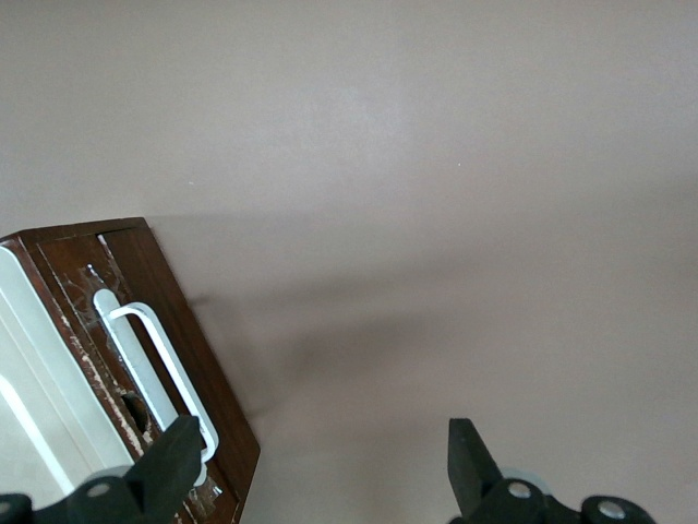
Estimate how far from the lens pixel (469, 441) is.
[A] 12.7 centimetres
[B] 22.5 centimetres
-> [A] 12.7 centimetres
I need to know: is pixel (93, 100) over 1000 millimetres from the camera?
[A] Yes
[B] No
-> [B] No
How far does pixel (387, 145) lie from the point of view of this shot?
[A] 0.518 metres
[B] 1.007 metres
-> [A] 0.518 metres
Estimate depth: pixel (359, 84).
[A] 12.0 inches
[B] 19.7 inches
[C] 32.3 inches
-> [B] 19.7 inches
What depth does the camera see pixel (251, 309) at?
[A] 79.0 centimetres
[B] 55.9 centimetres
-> [B] 55.9 centimetres
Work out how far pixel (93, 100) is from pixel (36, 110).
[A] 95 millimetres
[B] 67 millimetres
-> [B] 67 millimetres
